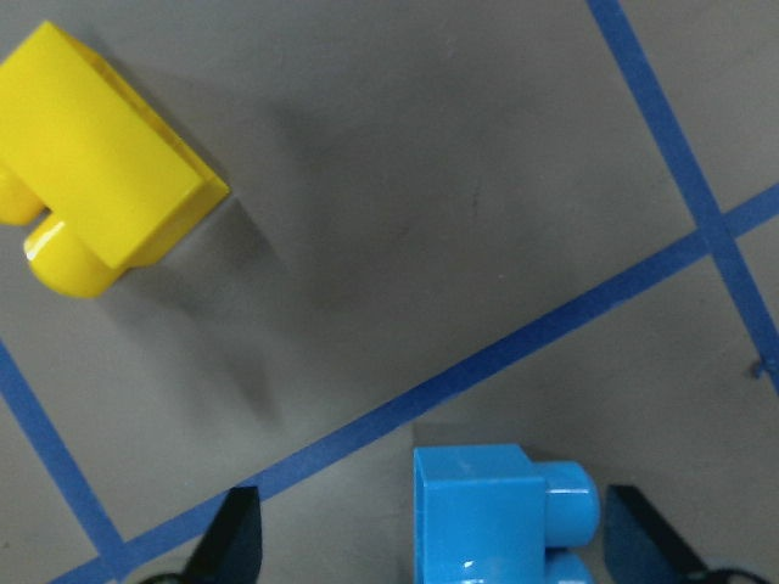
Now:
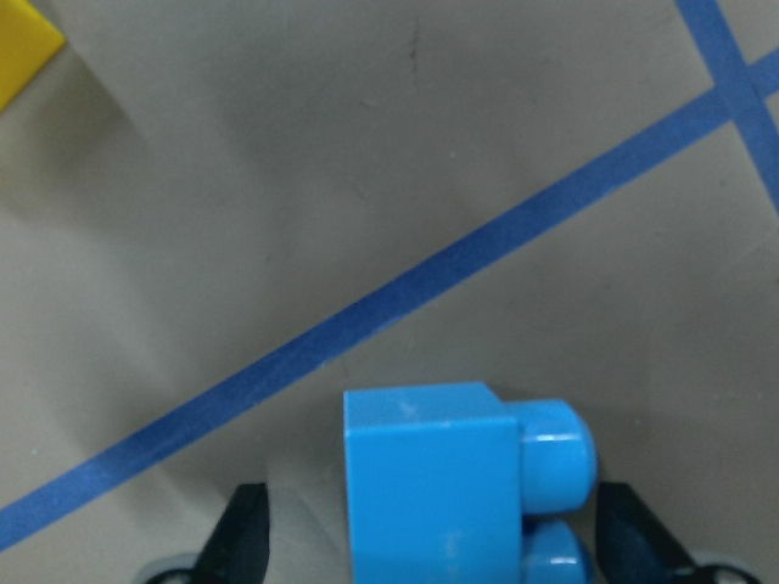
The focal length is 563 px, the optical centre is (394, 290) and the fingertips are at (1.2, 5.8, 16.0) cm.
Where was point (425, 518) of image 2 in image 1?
[477, 544]
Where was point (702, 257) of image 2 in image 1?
[685, 355]
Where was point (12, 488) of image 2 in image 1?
[168, 510]
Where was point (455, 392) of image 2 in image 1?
[497, 452]
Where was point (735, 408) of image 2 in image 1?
[709, 469]
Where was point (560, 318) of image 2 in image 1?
[577, 397]
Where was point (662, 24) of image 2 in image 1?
[659, 184]
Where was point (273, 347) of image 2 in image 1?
[363, 412]
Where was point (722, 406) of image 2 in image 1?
[698, 468]
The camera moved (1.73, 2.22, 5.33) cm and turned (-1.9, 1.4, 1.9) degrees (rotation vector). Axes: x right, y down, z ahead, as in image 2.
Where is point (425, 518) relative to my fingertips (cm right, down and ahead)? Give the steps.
Same point in image 1: (477, 544)
Lens distortion: small
With the camera's turn undone = (477, 544) rotated by (1.9, -1.4, -1.9) degrees = (470, 518)
Shift in x = 470 - 425 = 45 px
Pixels from centre = 470 - 394 = 76 px
Depth = (focal length * move right - pixels from centre * move ahead) / shift = (563 * 1.73 - 76 * 5.33) / 45 = (973.99 - 405.08) / 45 = 568.91 / 45 = 12.6 cm
Right of the camera = (x - centre x) * depth / focal length = (425 - 394) * 12.6 / 563 = 0.7 cm
Down from the camera = (y - centre y) * depth / focal length = (518 - 290) * 12.6 / 563 = 5.1 cm
From the fingertips = (right, down, depth) - fingertips = (0.7, 5.1, 12.6) - (1.2, 5.8, 16.0) = (-0.5, -0.7, -3.4) cm
Between the fingers? maybe
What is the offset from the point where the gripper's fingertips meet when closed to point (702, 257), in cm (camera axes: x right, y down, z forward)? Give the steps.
Same point in image 1: (685, 355)
Lens distortion: small
With the camera's turn undone = (685, 355) rotated by (1.9, -1.4, -1.9) degrees = (669, 326)
Shift in y = 326 - 257 = 69 px
Pixels from centre = 326 - 290 = 36 px
Depth = (focal length * move down - pixels from centre * move ahead) / shift = (563 * 2.22 - 36 * 5.33) / 69 = (1249.86 - 191.88) / 69 = 1057.98 / 69 = 15.3 cm
Right of the camera = (x - centre x) * depth / focal length = (702 - 394) * 15.3 / 563 = 8.4 cm
Down from the camera = (y - centre y) * depth / focal length = (257 - 290) * 15.3 / 563 = -0.9 cm
From the fingertips = (right, down, depth) - fingertips = (8.4, -0.9, 15.3) - (1.2, 5.8, 16.0) = (7.2, -6.7, -0.7) cm
Between the fingers? no
